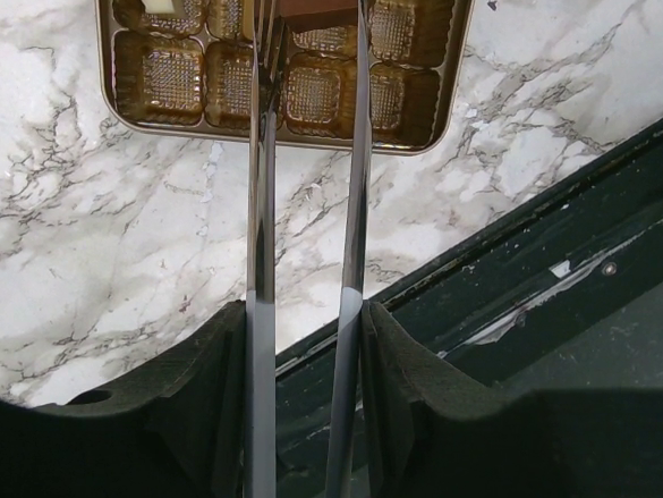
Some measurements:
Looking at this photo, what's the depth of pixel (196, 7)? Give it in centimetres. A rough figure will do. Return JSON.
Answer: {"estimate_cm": 25}
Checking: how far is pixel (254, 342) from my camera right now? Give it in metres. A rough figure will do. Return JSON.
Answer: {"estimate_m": 0.13}
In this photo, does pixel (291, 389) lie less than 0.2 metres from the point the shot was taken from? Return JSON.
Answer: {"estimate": false}
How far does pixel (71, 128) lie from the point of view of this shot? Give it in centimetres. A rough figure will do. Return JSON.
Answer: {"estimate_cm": 27}
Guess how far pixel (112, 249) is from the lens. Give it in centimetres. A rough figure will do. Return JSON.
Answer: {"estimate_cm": 30}
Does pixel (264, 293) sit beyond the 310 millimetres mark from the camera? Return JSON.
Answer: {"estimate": false}
